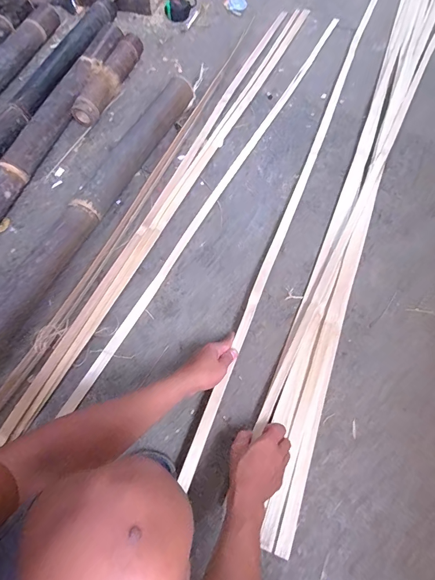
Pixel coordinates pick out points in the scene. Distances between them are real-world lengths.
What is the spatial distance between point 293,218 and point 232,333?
1.103 feet

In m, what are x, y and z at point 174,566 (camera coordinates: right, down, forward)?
(-0.027, 0.171, 0.211)

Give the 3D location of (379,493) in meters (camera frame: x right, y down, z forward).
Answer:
(0.277, 0.347, 0.582)

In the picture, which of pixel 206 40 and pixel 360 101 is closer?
pixel 360 101

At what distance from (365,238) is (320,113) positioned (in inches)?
17.12

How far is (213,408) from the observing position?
612 mm

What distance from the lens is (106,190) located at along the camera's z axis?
0.81m

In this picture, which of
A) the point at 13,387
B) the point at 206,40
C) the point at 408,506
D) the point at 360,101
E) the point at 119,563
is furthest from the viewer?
the point at 206,40

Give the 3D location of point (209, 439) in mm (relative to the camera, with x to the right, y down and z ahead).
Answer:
(-14, 274, 625)

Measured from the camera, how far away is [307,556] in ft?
1.80

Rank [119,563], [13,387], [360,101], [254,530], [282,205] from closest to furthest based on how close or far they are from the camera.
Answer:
[119,563] < [254,530] < [13,387] < [282,205] < [360,101]

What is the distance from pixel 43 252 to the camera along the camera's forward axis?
2.366 feet

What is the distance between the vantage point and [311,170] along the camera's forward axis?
88.4 cm

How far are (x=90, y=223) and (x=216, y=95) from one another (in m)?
0.56

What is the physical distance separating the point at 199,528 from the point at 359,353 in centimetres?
43.1

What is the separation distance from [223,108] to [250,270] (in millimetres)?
536

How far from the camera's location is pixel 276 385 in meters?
0.65

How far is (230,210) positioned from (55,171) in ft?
1.58

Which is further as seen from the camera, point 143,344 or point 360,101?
point 360,101

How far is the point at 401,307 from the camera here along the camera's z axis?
712 mm

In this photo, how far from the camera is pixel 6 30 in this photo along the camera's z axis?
1.05 m

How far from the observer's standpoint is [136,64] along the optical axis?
42.74 inches

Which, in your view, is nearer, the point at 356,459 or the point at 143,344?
the point at 356,459
